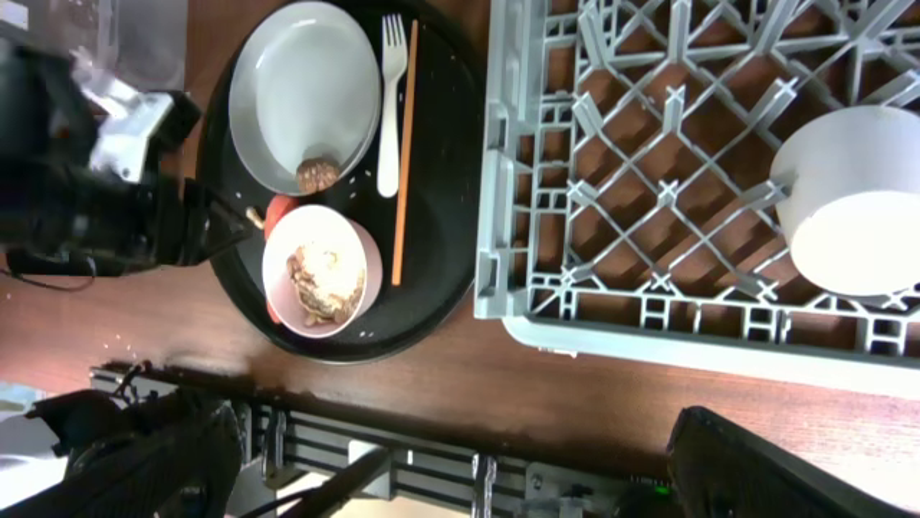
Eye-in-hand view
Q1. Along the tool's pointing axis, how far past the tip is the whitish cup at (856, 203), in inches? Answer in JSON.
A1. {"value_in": 5.2}

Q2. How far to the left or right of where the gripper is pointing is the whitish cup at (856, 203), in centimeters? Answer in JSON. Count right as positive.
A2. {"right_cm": 18.2}

